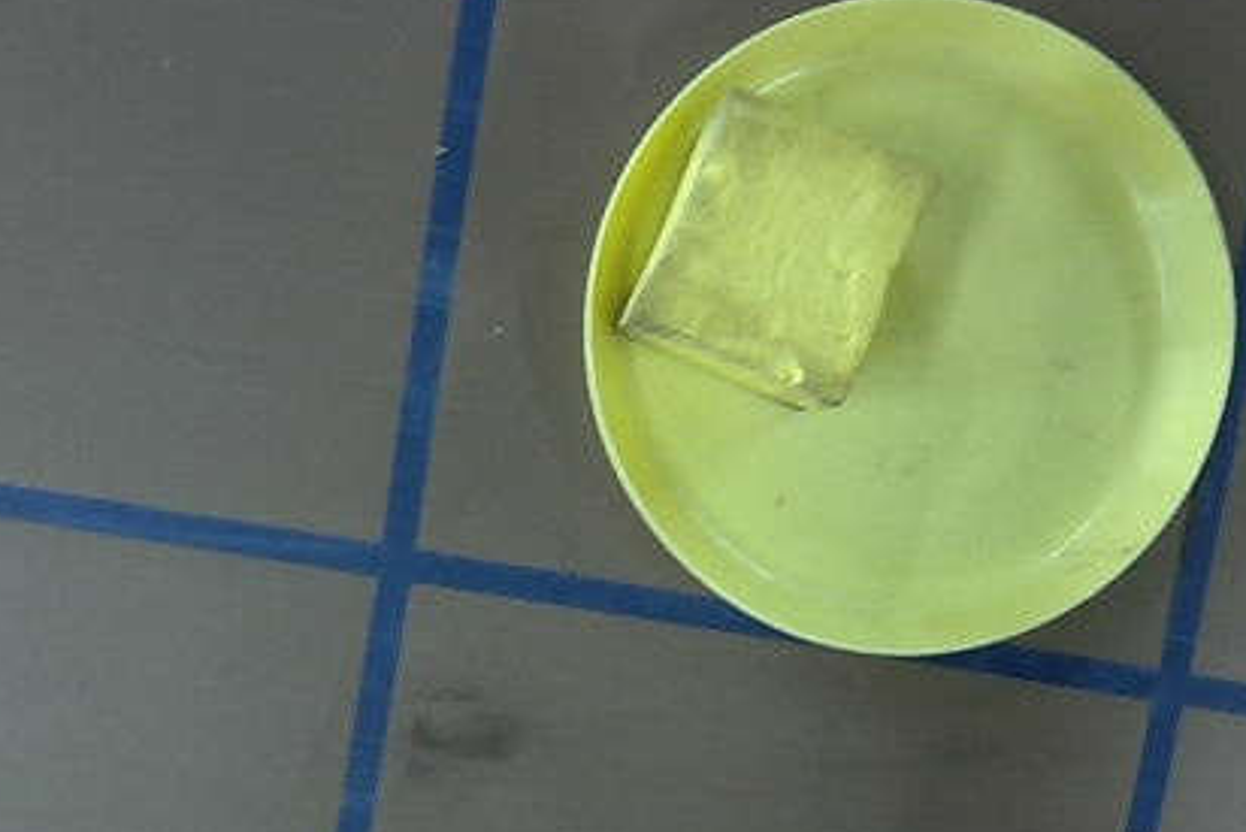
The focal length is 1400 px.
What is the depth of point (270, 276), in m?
0.398
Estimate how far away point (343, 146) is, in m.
0.395
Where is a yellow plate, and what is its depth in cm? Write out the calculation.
Position in the image: (1026, 422)
Edge pixels: (588, 323), (1232, 323)
Span in the image = 1232 − 588 = 644 px
True span ≈ 18.4 cm
Depth = focal length × true span ÷ span in the image = 1400 × 18.4 ÷ 644 = 40.0 cm
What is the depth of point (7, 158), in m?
0.390
